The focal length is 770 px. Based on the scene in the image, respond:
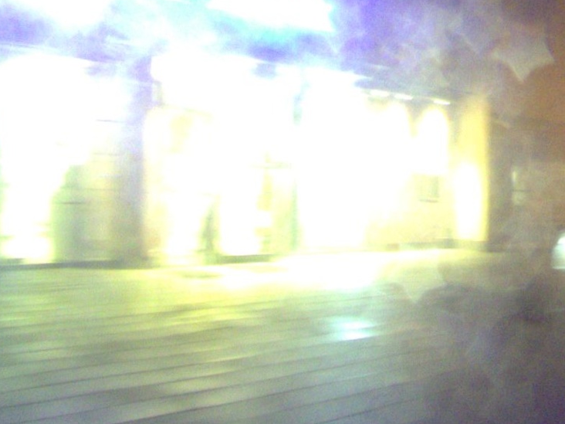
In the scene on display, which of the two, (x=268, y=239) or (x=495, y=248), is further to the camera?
(x=495, y=248)

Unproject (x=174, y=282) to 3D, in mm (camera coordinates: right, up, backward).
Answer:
(-1293, -807, -9290)

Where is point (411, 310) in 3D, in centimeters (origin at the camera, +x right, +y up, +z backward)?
(140, -102, -828)

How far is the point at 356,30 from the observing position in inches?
537

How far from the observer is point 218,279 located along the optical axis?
963cm

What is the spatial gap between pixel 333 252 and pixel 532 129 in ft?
18.3

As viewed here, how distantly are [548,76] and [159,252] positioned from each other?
9.76 metres

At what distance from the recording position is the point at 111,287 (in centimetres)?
873

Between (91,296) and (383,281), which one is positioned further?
(383,281)

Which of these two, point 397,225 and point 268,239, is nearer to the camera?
point 268,239

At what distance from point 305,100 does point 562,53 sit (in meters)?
6.80

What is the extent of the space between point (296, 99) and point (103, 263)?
12.2 ft

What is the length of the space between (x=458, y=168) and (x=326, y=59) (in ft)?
17.3

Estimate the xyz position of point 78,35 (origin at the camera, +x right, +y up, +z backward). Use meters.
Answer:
(-2.29, 1.92, -8.70)

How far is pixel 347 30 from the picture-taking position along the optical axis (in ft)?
44.4

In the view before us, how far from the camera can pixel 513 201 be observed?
1834 cm

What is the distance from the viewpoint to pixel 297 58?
1083cm

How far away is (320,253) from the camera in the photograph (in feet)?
42.6

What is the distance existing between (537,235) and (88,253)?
437 inches

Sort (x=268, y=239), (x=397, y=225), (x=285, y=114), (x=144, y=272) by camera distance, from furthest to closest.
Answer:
(x=397, y=225)
(x=285, y=114)
(x=268, y=239)
(x=144, y=272)

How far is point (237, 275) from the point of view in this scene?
997 centimetres

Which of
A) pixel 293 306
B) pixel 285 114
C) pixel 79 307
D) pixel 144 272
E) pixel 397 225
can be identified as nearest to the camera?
pixel 79 307

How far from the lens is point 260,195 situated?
1245cm
